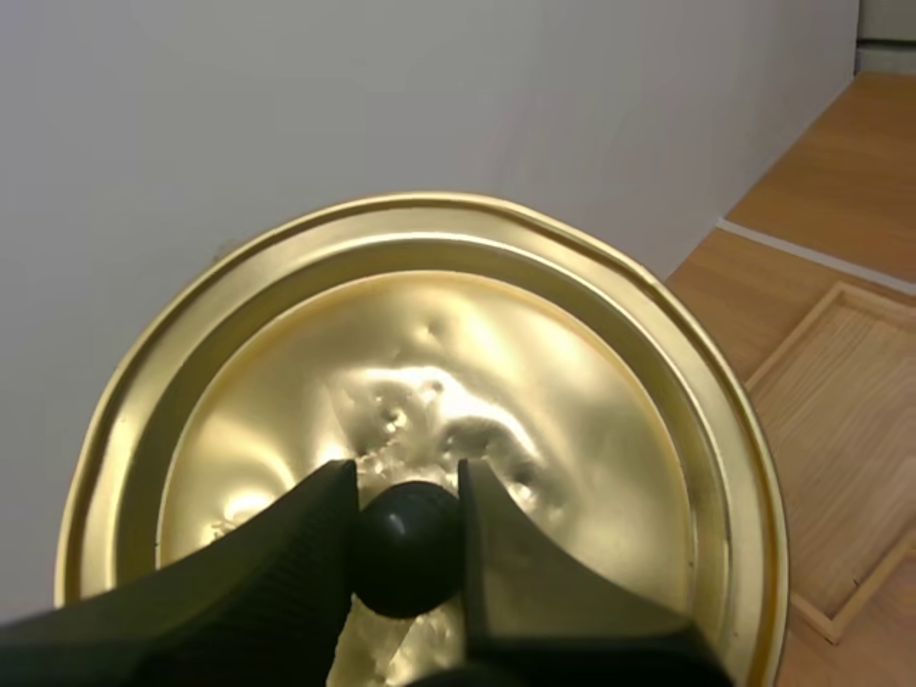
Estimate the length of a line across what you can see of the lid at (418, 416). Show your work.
Real size ~ 16.0 cm
Edges: (111, 381), (768, 457)
Apparent size = sqrt((768 - 111)**2 + (457 - 381)**2) = 661 px
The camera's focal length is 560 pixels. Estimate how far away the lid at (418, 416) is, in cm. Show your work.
Depth = focal length * real size / apparent size = 560 * 16.0 / 661 = 13.6 cm
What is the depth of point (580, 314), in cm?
14.5
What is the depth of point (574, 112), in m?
0.426
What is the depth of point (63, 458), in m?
0.316
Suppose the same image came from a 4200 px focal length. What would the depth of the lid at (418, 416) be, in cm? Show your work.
Depth = focal length * real size / apparent size = 4200 * 16.0 / 661 = 101.7 cm
